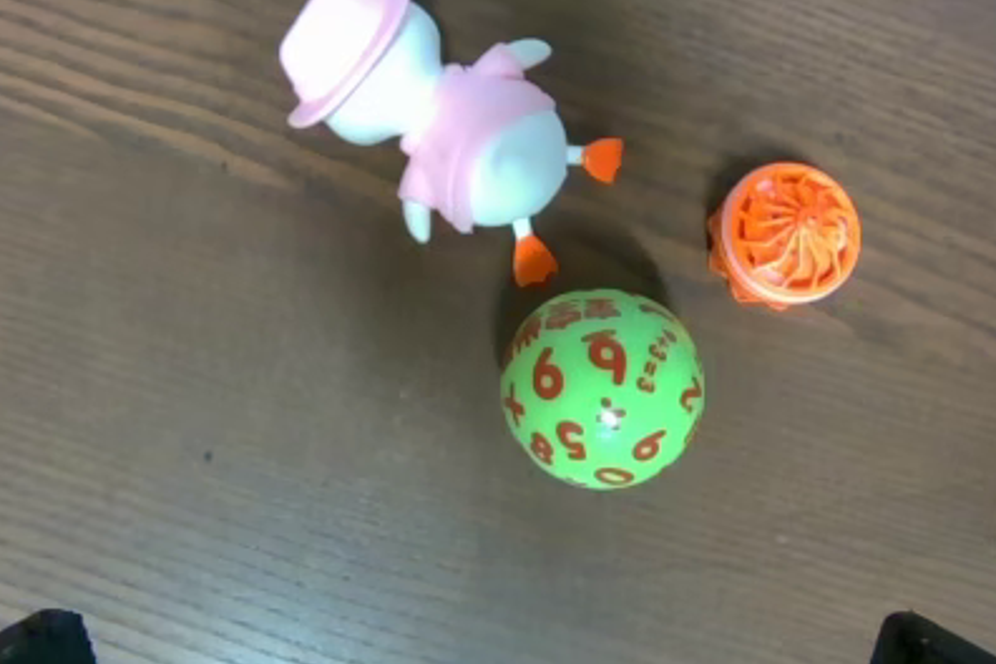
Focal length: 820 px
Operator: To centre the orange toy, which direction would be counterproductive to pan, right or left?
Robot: Left.
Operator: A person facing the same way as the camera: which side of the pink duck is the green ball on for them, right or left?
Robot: Right.
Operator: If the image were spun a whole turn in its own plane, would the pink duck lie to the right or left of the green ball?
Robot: Left.
